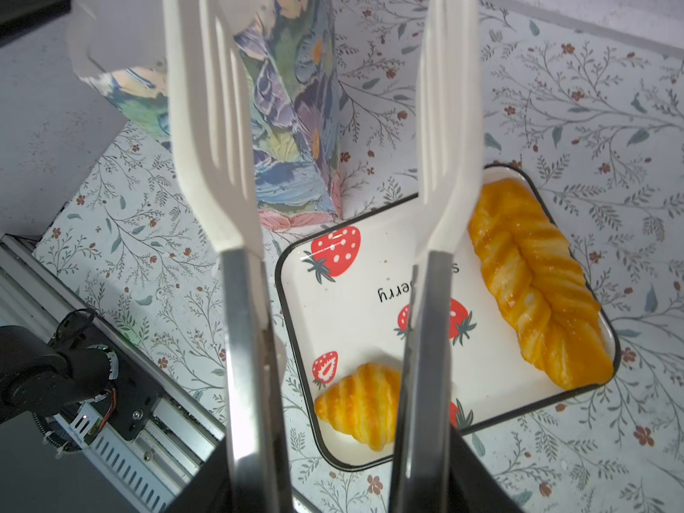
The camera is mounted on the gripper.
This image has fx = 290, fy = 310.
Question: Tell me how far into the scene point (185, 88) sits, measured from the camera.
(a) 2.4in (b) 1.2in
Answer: (a)

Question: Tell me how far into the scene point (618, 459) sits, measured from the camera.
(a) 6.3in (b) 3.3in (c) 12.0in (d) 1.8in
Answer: (c)

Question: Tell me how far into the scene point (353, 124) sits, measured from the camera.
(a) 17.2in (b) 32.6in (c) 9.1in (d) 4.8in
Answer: (a)

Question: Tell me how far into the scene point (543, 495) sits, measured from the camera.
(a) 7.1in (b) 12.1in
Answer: (b)

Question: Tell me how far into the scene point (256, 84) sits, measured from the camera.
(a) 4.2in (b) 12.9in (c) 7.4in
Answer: (c)

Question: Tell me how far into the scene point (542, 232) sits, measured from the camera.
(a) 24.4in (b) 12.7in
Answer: (b)

